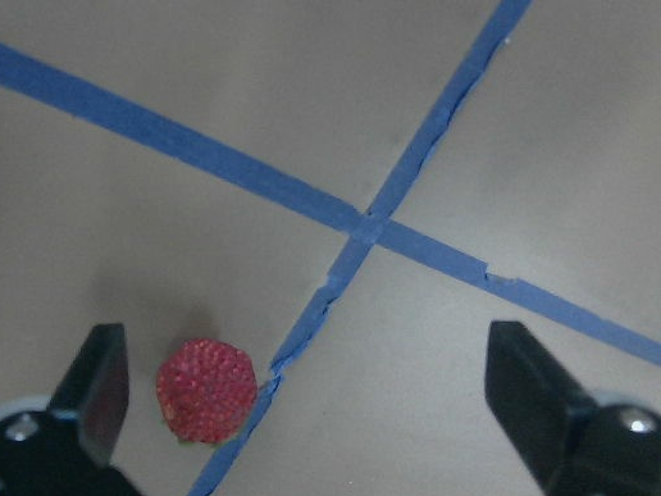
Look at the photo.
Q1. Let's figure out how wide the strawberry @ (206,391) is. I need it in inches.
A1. 1.2 inches wide.

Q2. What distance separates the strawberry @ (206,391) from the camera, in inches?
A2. Looks like 6.8 inches.

